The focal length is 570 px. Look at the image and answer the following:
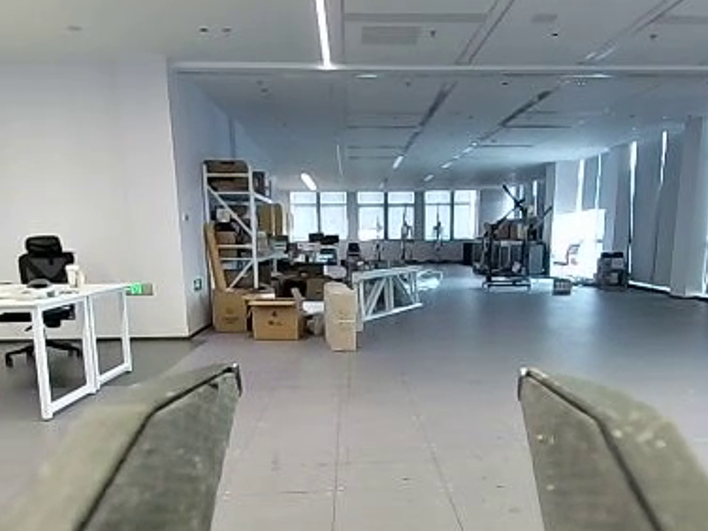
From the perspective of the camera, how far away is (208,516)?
0.084 metres

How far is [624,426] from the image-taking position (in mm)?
66

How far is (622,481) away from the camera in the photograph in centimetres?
6.0

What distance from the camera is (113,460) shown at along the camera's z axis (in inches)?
2.53

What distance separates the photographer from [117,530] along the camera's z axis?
0.060 m

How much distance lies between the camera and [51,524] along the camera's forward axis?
0.056 meters

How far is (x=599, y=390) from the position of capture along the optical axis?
7.4 cm
